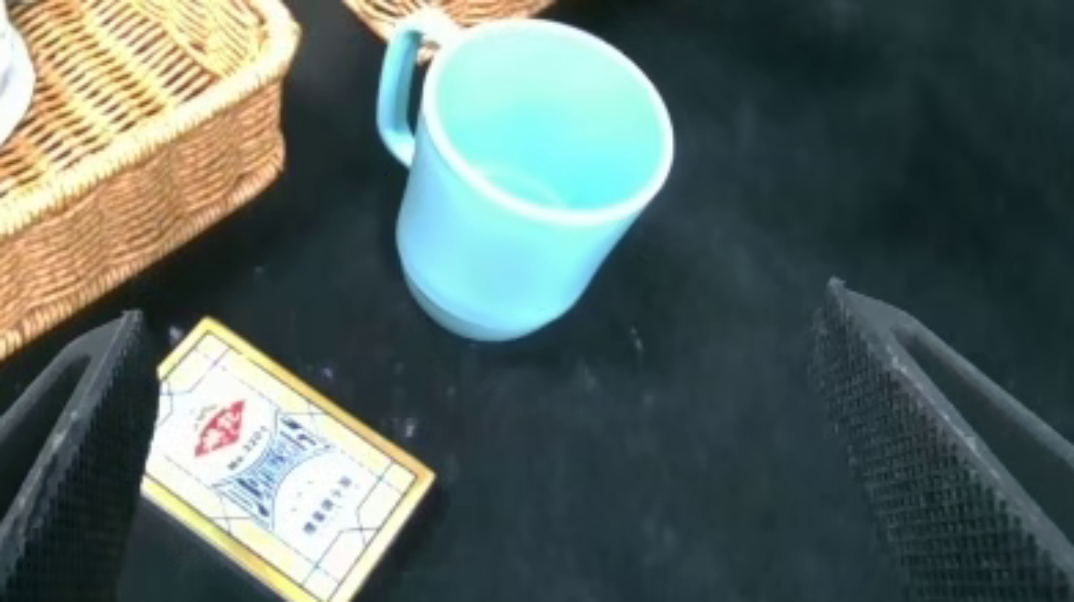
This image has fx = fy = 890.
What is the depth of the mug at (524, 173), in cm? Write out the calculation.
Actual size: about 10.9 cm
Edges: (524, 20), (524, 336)
Size in pixels = 336 - 20 = 316 px
Distance = focal length * actual size / size in pixels = 890 * 10.9 / 316 = 30.7 cm
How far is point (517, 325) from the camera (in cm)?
32.5
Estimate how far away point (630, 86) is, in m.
0.286
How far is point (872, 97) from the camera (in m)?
0.435
